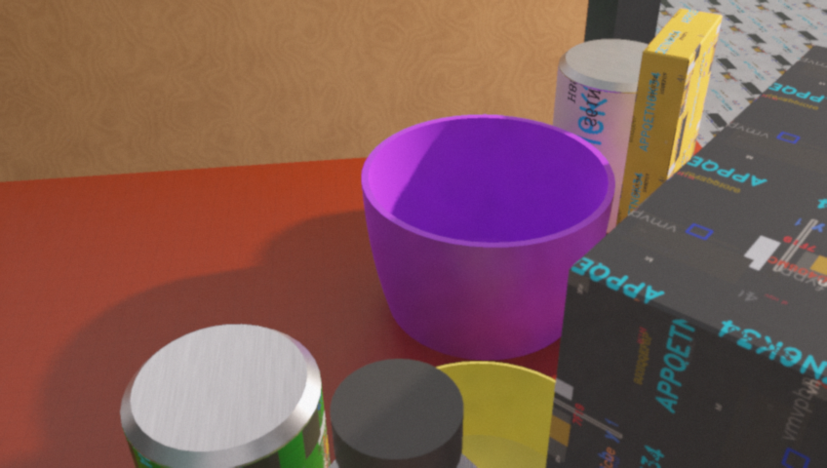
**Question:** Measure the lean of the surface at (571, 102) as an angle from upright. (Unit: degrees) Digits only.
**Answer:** 0

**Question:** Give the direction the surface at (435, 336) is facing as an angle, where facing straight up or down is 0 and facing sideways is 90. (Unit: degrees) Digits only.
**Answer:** 77

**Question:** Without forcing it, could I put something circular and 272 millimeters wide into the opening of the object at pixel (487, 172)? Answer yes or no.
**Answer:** No.

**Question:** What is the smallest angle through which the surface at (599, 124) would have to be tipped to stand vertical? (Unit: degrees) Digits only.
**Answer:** 0

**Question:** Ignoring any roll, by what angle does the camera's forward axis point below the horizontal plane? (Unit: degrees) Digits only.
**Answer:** 35

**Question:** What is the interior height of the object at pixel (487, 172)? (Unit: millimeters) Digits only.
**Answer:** 83

